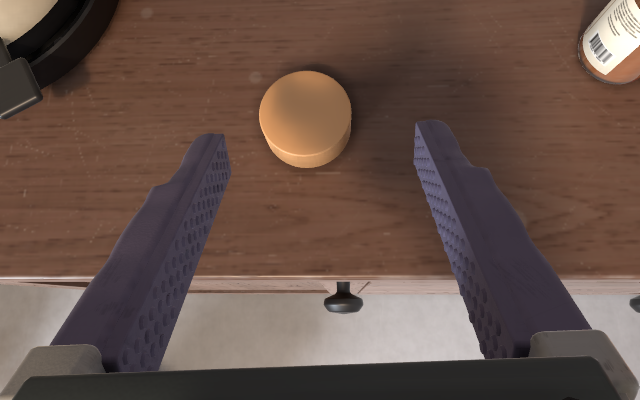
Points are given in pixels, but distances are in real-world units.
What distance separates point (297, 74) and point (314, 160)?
2.03 inches

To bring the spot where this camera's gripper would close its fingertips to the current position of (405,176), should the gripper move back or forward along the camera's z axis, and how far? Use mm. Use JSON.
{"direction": "forward", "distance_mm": 100}

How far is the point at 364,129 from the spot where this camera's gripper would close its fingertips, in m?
0.11

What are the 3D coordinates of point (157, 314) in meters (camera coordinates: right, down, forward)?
(-0.035, 0.025, 0.098)

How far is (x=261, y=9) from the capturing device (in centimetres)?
29.9

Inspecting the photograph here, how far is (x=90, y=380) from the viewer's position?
63mm

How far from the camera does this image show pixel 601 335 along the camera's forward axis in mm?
74

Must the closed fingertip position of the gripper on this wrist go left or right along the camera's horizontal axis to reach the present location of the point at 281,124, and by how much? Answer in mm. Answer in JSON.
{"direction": "left", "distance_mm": 22}

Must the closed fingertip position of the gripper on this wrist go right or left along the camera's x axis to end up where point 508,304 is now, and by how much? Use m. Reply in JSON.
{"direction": "right", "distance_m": 0.035}

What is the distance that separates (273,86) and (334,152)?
52 millimetres

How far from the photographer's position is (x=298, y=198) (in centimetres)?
26.7

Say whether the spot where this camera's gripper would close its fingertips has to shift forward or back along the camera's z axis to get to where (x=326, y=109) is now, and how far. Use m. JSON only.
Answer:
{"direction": "forward", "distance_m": 0.089}

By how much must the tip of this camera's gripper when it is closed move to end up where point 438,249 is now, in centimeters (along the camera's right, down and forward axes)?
(6.7, 4.8, 8.9)

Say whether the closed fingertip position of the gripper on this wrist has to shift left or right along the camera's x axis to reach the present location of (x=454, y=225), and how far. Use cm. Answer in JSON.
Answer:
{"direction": "right", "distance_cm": 3.3}

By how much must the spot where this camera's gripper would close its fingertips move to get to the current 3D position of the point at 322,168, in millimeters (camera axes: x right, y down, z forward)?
(1, 0, 104)

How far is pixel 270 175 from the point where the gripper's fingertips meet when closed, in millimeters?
109

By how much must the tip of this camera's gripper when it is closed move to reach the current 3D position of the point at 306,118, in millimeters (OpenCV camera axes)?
(-8, -27, 88)

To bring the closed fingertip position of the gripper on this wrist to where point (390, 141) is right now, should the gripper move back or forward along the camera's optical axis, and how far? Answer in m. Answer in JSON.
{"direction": "forward", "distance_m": 0.106}

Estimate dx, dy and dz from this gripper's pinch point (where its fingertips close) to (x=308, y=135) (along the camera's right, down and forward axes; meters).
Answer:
(-0.007, -0.017, 0.086)

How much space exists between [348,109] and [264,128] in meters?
0.05
